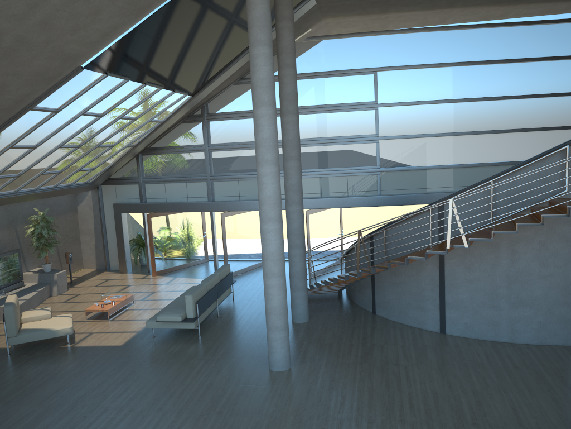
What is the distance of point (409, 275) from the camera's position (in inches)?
391

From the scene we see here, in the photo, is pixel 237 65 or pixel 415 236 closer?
pixel 415 236

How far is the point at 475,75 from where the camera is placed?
529 inches

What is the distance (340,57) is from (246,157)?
151 inches

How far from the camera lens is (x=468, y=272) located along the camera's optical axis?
913 cm

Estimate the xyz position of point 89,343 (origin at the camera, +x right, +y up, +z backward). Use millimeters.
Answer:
(-4000, -2635, -10093)

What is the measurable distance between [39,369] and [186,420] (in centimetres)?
365

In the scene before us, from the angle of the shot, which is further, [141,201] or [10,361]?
[141,201]

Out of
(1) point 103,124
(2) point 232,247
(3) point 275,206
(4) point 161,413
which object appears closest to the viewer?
(4) point 161,413

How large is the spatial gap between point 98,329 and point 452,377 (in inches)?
294

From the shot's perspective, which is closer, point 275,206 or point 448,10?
point 275,206

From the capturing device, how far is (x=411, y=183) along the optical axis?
546 inches

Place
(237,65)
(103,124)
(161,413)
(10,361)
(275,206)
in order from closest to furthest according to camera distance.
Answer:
(161,413) < (275,206) < (10,361) < (103,124) < (237,65)

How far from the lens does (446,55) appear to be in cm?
1341

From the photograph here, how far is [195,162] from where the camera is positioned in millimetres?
14939

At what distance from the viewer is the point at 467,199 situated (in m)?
8.97

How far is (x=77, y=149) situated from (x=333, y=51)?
23.5ft

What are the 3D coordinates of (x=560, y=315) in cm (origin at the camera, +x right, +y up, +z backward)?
(482, -176, -867)

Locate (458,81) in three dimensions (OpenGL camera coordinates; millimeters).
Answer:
(4696, 3619, -13455)

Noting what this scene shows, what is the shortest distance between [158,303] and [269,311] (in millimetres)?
5280

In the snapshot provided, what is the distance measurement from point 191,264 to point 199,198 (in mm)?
2683

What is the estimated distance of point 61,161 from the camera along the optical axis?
12.1 metres

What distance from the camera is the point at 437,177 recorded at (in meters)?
13.8
